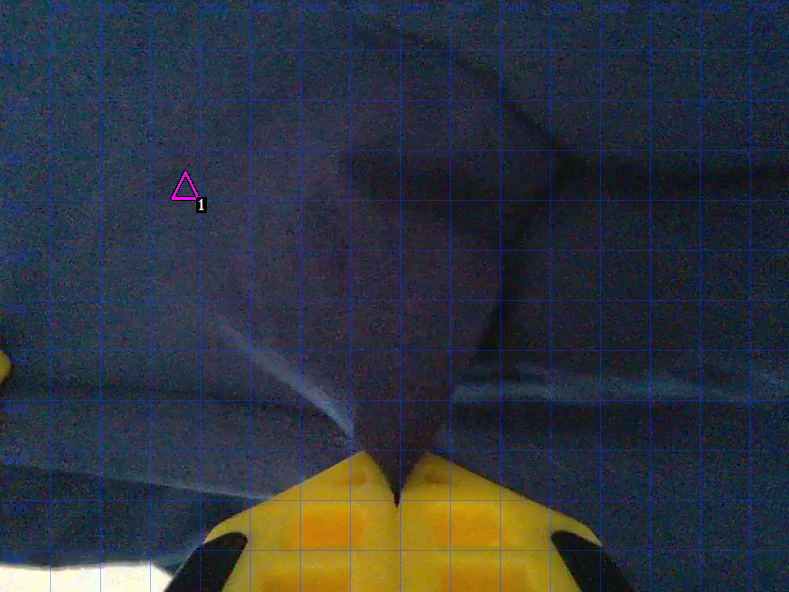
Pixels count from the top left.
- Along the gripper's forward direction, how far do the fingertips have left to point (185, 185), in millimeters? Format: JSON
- {"result_mm": 53}
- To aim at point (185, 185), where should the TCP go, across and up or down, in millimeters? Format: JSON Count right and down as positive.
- {"right_mm": -53, "down_mm": -44}
